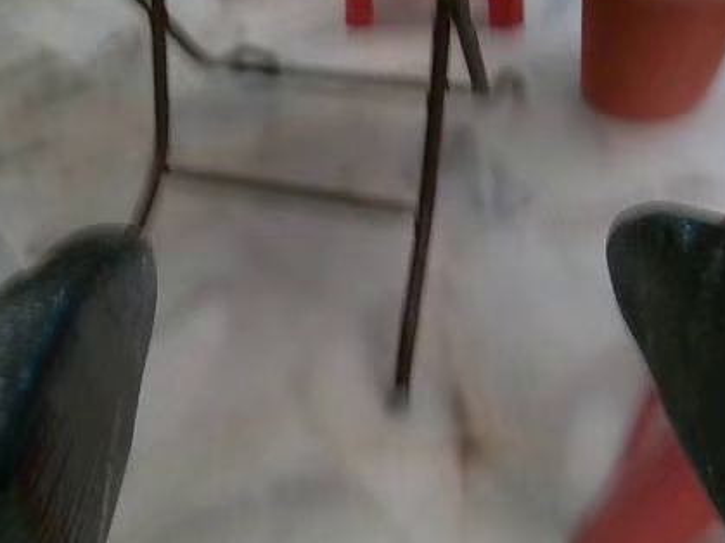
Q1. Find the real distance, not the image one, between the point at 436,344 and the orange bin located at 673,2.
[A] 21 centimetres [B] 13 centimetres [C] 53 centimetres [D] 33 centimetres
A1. C

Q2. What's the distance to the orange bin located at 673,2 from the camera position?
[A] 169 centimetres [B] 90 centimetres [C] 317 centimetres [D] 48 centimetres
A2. B

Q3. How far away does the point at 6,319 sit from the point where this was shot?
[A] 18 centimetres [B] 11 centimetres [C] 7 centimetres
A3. C

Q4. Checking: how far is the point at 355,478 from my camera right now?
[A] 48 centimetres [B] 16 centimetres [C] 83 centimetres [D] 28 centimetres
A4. C

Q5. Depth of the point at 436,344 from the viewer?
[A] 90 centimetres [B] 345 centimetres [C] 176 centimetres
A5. A

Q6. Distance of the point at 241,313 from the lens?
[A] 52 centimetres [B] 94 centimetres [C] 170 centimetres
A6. B

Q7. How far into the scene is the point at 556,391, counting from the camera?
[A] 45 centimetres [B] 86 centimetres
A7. B

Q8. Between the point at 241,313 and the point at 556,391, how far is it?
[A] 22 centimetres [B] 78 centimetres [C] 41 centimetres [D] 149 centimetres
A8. C

